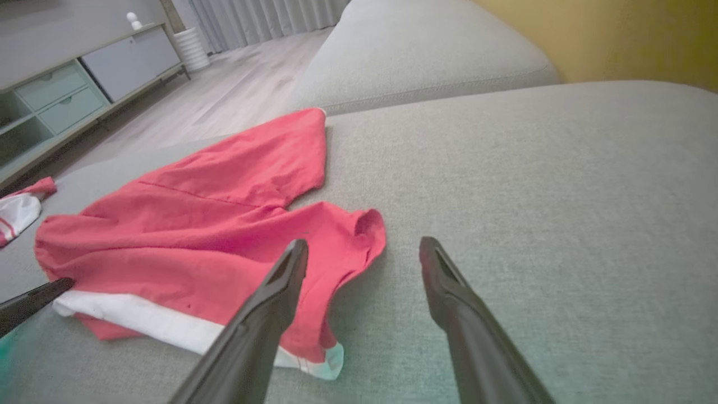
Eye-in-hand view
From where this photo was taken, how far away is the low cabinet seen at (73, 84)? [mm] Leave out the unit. 1652
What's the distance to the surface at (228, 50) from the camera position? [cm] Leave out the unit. 338.0
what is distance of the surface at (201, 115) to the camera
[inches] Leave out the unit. 69.8
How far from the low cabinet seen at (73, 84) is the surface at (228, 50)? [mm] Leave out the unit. 2162
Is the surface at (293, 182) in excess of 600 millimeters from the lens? Nope
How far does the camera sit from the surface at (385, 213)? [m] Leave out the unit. 0.220
